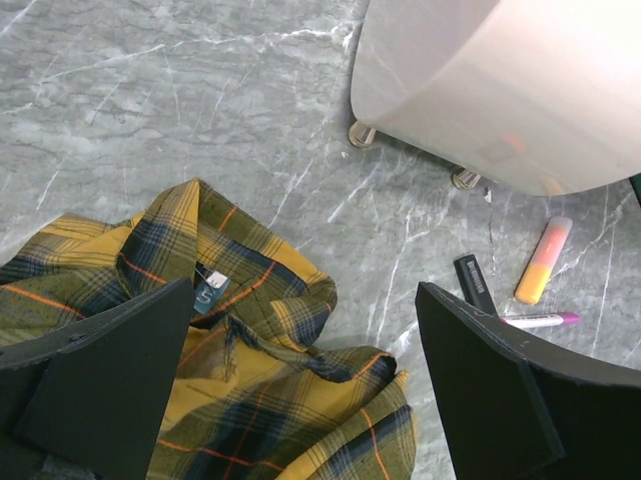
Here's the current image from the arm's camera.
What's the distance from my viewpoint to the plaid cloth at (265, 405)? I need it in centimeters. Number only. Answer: 28.7
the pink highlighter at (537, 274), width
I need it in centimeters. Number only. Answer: 2.4
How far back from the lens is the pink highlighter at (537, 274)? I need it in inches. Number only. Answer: 16.5
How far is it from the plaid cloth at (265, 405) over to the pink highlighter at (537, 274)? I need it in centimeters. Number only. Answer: 31.6
